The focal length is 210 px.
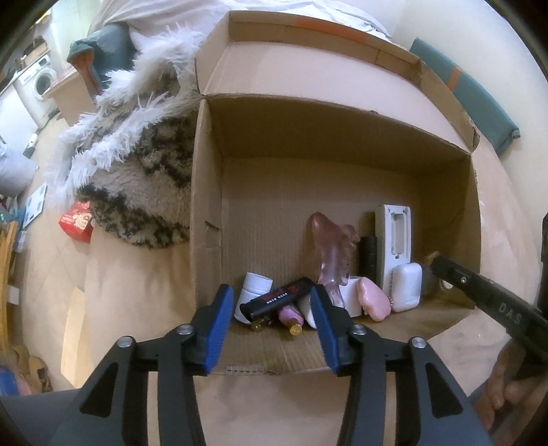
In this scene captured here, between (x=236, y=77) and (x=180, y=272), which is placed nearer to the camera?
(x=236, y=77)

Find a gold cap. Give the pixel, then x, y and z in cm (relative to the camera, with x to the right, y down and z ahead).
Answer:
(295, 330), at (1.9, 7.7, 15.4)

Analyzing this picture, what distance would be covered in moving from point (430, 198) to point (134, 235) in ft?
1.237

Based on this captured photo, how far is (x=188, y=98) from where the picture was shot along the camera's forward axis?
15.4cm

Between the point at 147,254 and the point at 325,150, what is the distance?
0.225m

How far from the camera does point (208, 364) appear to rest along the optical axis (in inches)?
2.51

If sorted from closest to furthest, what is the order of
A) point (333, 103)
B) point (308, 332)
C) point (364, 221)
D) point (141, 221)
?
point (333, 103) → point (308, 332) → point (141, 221) → point (364, 221)

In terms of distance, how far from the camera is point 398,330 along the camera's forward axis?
0.505 feet

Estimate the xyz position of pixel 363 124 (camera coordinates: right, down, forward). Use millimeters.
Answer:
(73, -87, 142)

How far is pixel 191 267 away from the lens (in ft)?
0.355

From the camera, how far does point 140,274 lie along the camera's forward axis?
20.1 cm

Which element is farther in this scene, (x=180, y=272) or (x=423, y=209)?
(x=423, y=209)

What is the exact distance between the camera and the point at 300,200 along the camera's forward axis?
0.221 metres

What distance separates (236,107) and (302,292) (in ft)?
0.539

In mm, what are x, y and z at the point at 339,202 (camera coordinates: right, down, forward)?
(76, -34, 226)

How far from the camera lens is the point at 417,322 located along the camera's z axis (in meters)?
0.160

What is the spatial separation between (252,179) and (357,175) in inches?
4.84

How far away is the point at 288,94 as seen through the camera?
4.67 inches
